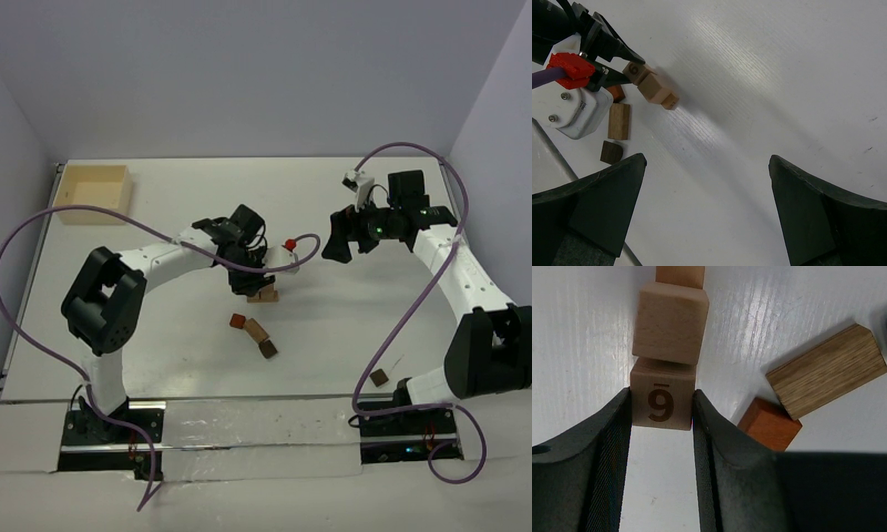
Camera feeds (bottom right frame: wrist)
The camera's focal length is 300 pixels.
how wide the oak-grained bar @ column 826, row 370 is? [centimeters] Return JSON.
Answer:
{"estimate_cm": 3.3}
Measure the orange-red block @ column 770, row 423 to the bigger tan cube @ column 670, row 320, straight line. [centimeters] Return JSON.
Answer:
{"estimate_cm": 9.7}
What's the distance between the tan numbered block @ column 662, row 391 and the oak-grained bar @ column 826, row 370? [centimeters] Return JSON.
Answer:
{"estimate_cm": 9.4}
The oak-grained bar @ column 826, row 370: how long? [centimeters] Return JSON.
Answer:
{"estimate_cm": 5.9}
Camera-to-orange-red block @ column 770, row 423 range? [centimeters] Return JSON.
Answer:
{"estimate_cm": 17.9}
